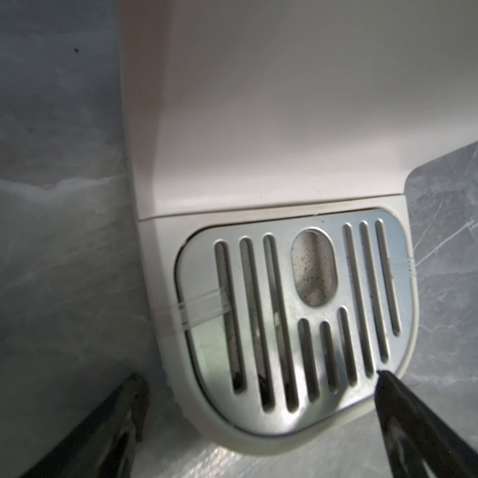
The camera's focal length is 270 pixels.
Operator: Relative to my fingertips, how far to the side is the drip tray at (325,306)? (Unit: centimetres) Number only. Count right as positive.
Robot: 2.4
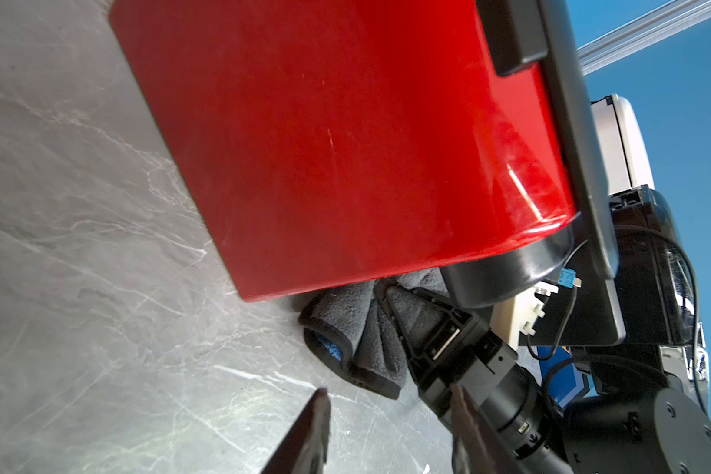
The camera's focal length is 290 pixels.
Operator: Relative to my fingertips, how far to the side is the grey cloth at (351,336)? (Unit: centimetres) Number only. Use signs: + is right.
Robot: -3.1
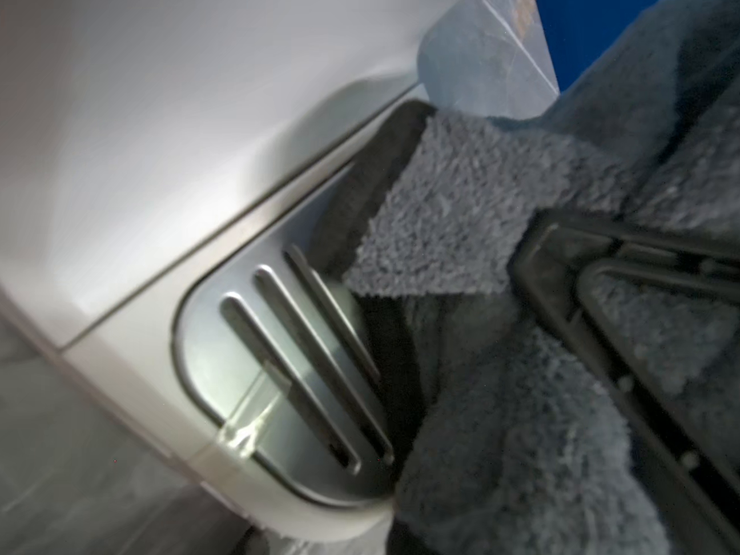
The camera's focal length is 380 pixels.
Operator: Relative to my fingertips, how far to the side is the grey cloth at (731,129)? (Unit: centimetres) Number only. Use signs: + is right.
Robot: 6.5
